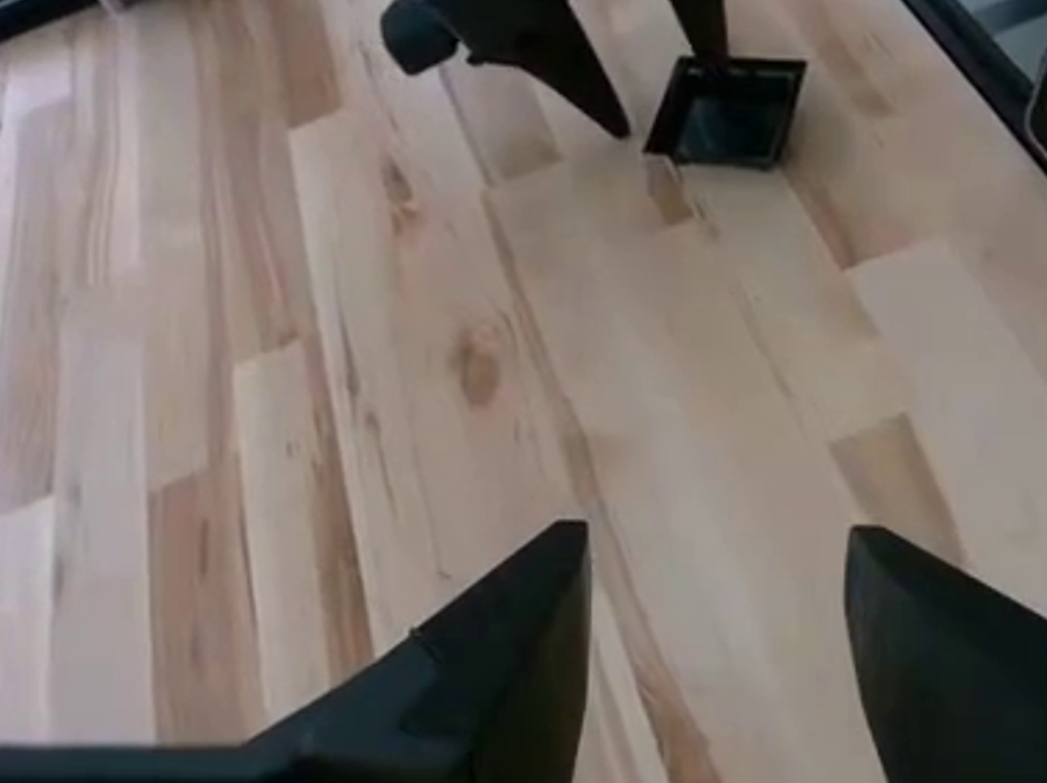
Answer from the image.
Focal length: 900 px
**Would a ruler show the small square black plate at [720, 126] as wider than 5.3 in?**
nope

